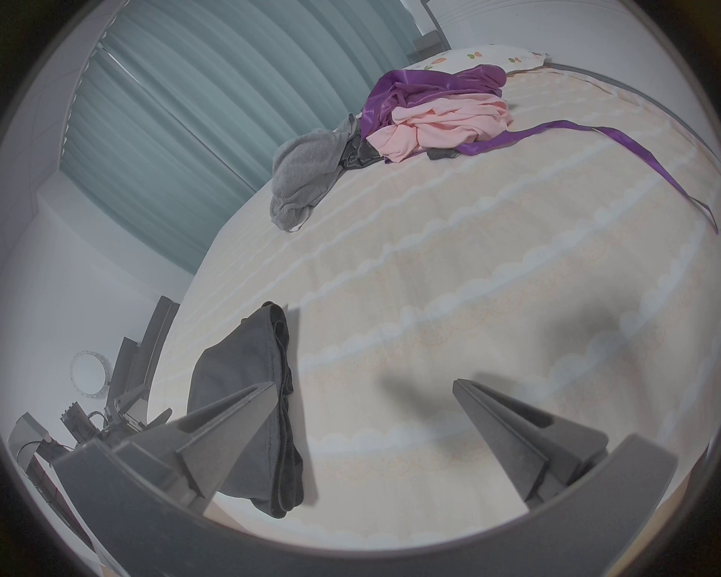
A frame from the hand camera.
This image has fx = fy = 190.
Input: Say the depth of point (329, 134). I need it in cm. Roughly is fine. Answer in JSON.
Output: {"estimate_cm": 34}
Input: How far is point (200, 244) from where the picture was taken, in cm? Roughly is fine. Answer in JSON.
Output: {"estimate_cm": 173}
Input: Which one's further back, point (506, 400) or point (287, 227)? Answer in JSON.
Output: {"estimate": "point (287, 227)"}
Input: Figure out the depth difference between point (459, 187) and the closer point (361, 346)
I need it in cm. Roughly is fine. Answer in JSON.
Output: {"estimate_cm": 3}
